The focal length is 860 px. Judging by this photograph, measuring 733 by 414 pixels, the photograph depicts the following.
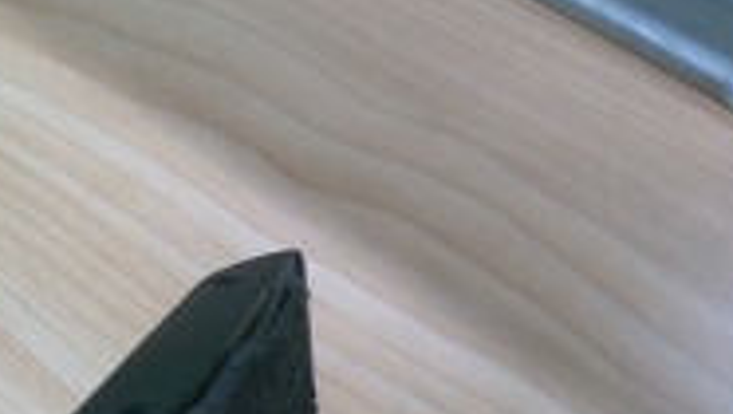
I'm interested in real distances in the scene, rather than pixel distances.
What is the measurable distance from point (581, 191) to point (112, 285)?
11.3 cm

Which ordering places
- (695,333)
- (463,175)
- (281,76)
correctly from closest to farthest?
(695,333) < (463,175) < (281,76)

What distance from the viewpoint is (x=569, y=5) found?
22.4 cm

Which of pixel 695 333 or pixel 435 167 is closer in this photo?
pixel 695 333

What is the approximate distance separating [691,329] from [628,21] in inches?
3.23

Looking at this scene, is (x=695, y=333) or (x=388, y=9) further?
(x=388, y=9)

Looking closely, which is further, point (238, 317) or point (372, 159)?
point (372, 159)

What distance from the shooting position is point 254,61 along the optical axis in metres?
0.24

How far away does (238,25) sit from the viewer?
24.3 cm

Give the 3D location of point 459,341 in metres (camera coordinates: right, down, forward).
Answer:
(0.021, 0.030, 0.192)

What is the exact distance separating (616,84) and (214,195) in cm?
10.4

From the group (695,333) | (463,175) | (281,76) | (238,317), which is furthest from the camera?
(281,76)

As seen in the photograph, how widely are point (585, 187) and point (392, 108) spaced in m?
0.05

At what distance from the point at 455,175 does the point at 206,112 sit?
6.7cm

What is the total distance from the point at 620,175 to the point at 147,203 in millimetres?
116

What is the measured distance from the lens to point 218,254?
213mm

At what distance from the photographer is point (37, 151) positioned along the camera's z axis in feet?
0.77

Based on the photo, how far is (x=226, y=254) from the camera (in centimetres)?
21.3

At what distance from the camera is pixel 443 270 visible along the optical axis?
0.657ft

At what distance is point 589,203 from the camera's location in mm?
201

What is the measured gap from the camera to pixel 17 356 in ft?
0.69

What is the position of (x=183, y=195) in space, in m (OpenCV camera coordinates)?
(-0.043, -0.003, 0.222)

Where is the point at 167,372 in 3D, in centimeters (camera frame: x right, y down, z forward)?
(-1.6, 1.4, 7.6)
